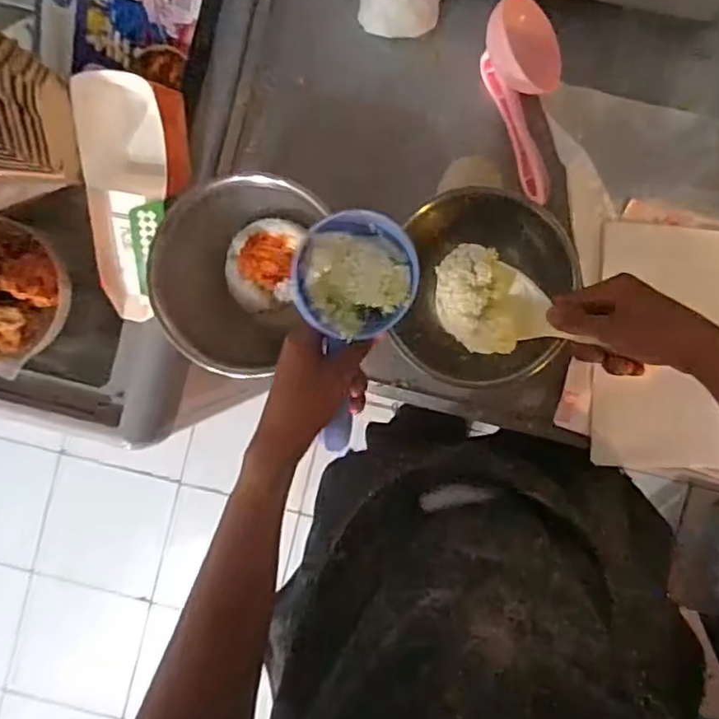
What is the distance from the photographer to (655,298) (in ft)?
1.46

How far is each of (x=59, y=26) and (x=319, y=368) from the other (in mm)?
476

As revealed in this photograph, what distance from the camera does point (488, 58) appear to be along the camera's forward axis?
581 mm

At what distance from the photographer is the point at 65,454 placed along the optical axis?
1745mm

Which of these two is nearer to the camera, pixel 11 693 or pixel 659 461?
pixel 659 461

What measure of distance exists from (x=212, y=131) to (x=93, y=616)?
1633mm

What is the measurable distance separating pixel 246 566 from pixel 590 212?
1.447 ft

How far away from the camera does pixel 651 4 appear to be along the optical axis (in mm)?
580

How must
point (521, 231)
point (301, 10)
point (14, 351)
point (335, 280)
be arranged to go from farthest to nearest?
point (14, 351)
point (301, 10)
point (521, 231)
point (335, 280)

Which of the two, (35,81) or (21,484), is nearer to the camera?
(35,81)

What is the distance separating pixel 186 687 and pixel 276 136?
0.52 m

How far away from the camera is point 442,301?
0.51 metres

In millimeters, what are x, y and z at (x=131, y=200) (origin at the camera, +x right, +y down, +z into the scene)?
(-230, -173, 683)

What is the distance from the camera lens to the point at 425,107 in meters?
0.65

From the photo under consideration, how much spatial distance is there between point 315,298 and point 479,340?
0.14 metres

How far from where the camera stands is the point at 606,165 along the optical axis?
0.61m

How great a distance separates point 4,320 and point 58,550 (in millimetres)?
1290

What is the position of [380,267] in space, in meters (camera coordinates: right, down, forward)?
(0.020, -0.076, 0.479)

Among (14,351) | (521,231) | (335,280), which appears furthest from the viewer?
(14,351)

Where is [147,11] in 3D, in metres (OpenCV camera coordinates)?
(-0.203, -0.350, 0.621)

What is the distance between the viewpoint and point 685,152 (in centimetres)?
58.1

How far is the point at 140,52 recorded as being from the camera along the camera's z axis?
0.65 meters

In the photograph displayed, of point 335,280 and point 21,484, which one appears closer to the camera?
point 335,280
